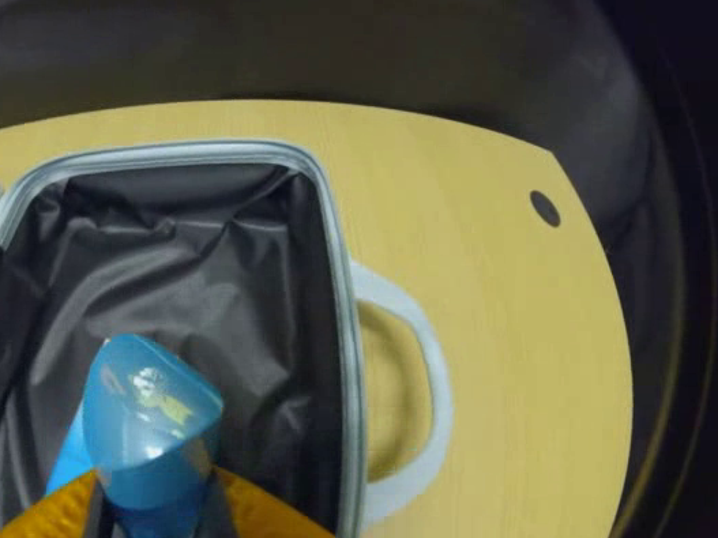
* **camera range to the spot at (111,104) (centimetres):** 42
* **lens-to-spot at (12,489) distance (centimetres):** 15
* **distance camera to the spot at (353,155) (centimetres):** 40
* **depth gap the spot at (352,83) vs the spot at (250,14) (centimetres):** 9
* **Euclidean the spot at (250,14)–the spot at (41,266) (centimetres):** 34
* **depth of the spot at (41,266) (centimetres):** 23
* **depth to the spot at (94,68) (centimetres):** 38
